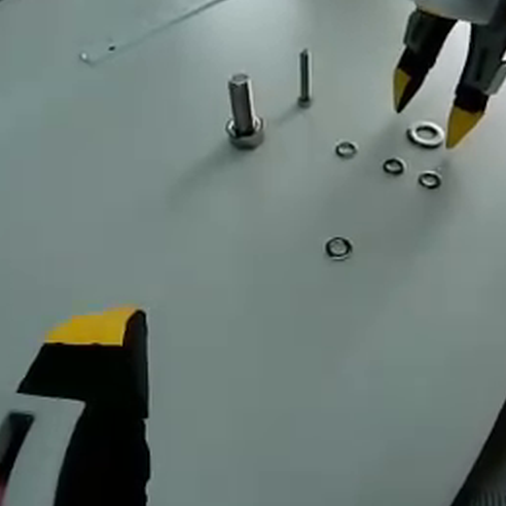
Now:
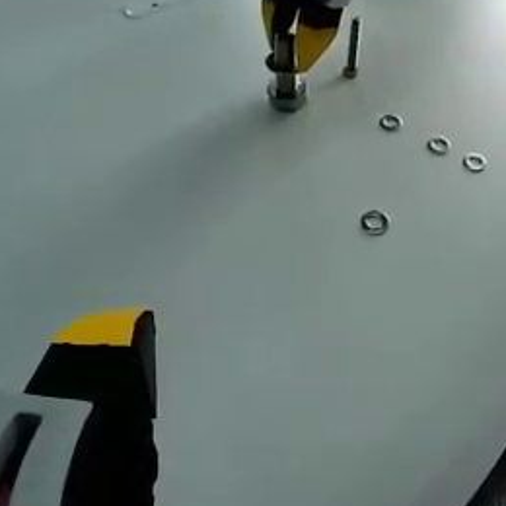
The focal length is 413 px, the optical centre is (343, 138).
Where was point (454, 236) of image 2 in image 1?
[415, 253]
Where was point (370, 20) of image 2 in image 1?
[319, 48]
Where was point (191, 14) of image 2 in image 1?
[148, 55]
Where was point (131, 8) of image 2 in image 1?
[88, 53]
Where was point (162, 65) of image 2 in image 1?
[125, 110]
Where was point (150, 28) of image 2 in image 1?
[110, 72]
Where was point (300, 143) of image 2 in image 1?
[263, 177]
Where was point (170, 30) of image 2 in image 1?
[129, 73]
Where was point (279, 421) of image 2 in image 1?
[271, 439]
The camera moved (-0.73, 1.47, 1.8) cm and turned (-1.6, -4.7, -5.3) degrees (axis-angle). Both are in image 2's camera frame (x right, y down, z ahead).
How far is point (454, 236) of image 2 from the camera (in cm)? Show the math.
In image 1: (415, 253)
Lens distortion: too large to triangulate
Depth by eye: about 26.9 cm
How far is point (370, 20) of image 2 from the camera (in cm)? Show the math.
In image 1: (319, 48)
Lens distortion: small
Without the rotation = (319, 48) rotated by (1.6, 4.7, 5.3) degrees = (362, 36)
Shift in y = 36 - 20 = 16 px
Pixels from centre = 36 - 138 = -102 px
Depth = (focal length * move down - pixels from centre * move ahead) / shift = (413 * 1.47 - (-102) * 1.8) / 16 = (607.11 - (-183.6)) / 16 = 790.71 / 16 = 49.4 cm
